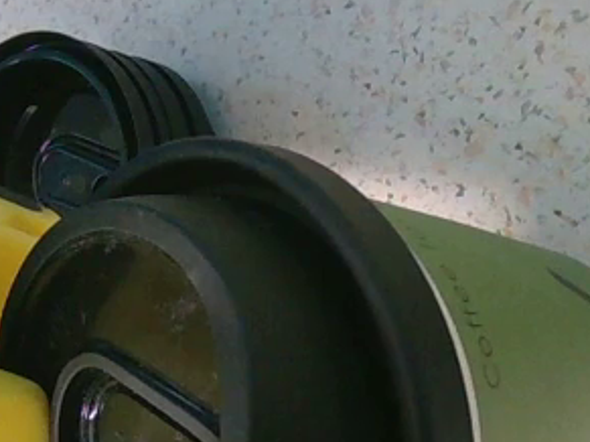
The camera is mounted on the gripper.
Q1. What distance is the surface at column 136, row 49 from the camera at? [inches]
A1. 13.0 inches

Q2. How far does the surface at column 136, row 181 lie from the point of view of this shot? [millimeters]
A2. 122 millimeters

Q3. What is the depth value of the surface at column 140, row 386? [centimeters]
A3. 10.6 centimeters

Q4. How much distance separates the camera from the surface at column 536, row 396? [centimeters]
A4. 11.1 centimeters

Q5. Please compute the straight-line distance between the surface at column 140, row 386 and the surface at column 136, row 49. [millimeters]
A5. 246 millimeters

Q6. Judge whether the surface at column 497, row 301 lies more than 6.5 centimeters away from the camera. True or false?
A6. true

